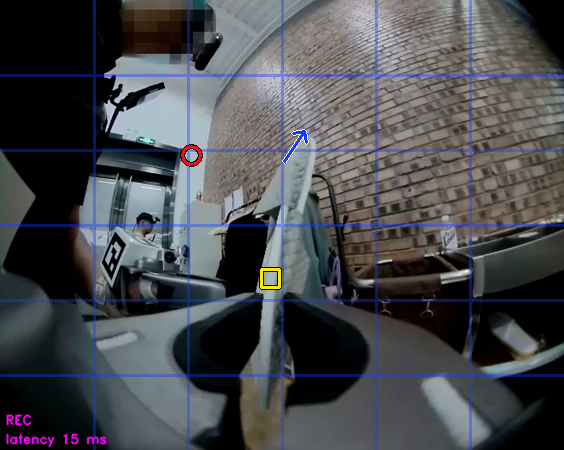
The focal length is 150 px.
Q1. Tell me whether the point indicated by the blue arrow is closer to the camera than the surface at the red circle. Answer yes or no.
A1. Yes

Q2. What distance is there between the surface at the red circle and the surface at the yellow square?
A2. ~3.34 m

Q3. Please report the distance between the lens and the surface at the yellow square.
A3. ~0.10 m

